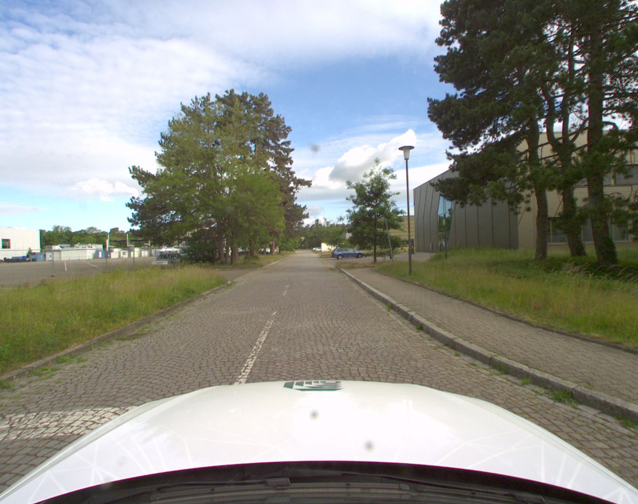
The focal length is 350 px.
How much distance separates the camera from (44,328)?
6264mm

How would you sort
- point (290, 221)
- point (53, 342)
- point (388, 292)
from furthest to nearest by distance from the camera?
point (290, 221) → point (388, 292) → point (53, 342)

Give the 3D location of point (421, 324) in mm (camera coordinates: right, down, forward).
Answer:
(2006, 1397, 7001)

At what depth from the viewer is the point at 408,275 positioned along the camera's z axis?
1463 cm

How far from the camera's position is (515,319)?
6686mm

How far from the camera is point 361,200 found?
84.6 feet

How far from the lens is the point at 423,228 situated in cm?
5203

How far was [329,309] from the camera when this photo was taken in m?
8.84

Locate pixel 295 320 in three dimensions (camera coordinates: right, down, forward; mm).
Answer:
(-501, 1437, 7510)

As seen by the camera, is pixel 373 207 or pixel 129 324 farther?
pixel 373 207

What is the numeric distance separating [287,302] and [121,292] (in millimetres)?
4400

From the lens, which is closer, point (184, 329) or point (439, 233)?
point (184, 329)

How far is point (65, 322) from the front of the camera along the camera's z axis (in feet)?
22.1

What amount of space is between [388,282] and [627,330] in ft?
29.9

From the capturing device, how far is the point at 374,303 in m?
10.1

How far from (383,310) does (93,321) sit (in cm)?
655

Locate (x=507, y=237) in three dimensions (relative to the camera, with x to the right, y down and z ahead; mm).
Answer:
(16159, -1220, 30747)

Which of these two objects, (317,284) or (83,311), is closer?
(83,311)

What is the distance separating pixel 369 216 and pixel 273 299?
16.4m

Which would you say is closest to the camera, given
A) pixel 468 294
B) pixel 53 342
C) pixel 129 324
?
pixel 53 342

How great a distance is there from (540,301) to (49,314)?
1046 cm

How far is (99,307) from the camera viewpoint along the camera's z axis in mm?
7655

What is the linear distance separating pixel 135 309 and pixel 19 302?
291cm
